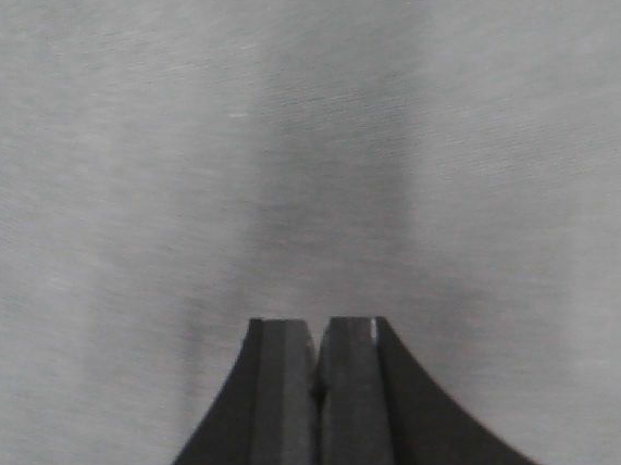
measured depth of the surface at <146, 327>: 19.3 cm.
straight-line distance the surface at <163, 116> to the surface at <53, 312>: 8.0 cm.
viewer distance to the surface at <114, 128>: 19.7 cm.
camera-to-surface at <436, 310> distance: 20.0 cm.
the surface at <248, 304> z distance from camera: 19.6 cm.
